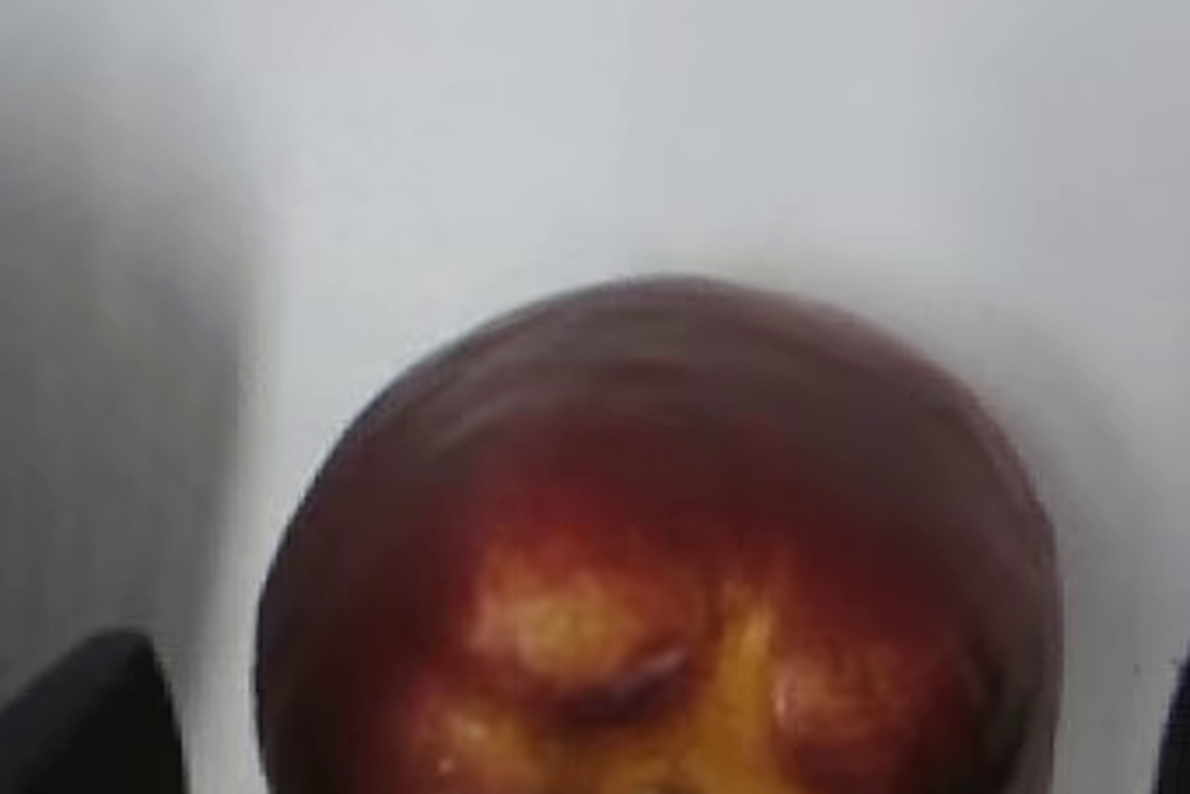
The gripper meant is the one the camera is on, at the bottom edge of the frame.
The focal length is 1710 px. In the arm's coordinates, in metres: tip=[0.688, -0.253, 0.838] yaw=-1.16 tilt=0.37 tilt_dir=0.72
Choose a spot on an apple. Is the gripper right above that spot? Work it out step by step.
Apple: pixel (659, 683)
Going straight down, the gripper lands at: (677, 765)
Offset right in the picture ≈ 0.000 m
Offset up in the picture ≈ 0.009 m
Picture right, in the arm's axes = (cos(yaw), sin(yaw)) = (cos(-1.16), sin(-1.16)) = (0.399, -0.917)
Picture up, in the arm's axes = (-sin(yaw), cos(yaw)) = (0.917, 0.399)
Move = offset right * picture right + offset up * picture up = 0.000 * (0.399, -0.917) + 0.009 * (0.917, 0.399) = (0.008, 0.004) m
Goal = tip + move = (0.688, -0.253) + (0.008, 0.004) = (0.696, -0.249) m
Distance to move = sqrt(0.008^2 + 0.004^2) = 0.009 m
Lined up (within 0.02 m)? 0.009 < 0.02, so yes
